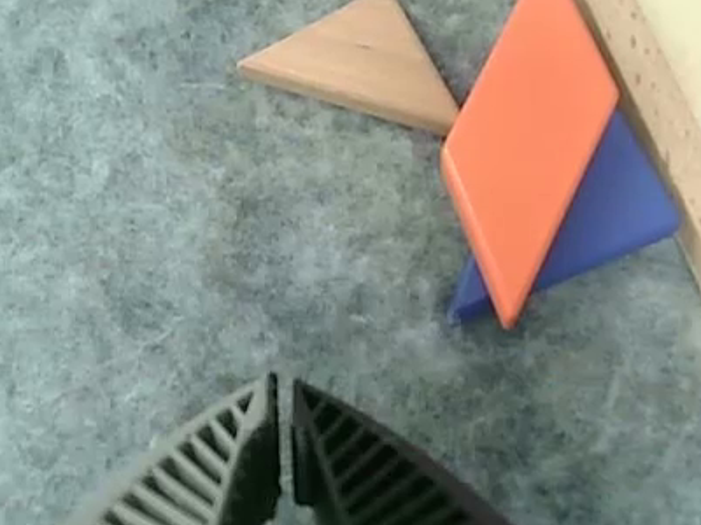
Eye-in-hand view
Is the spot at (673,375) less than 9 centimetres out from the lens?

nope

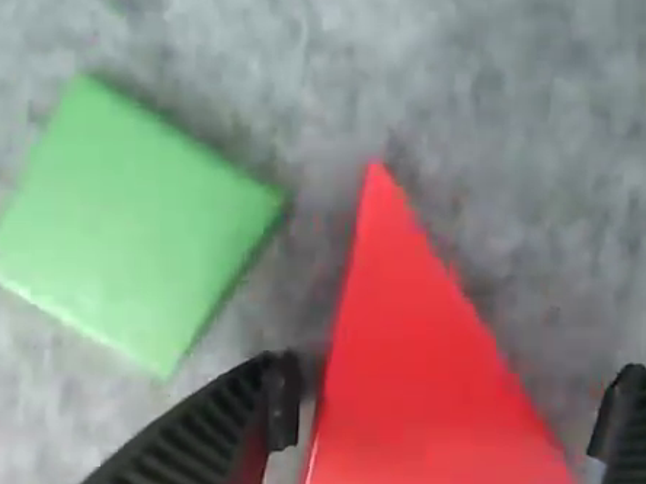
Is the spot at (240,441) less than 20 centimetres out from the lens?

yep

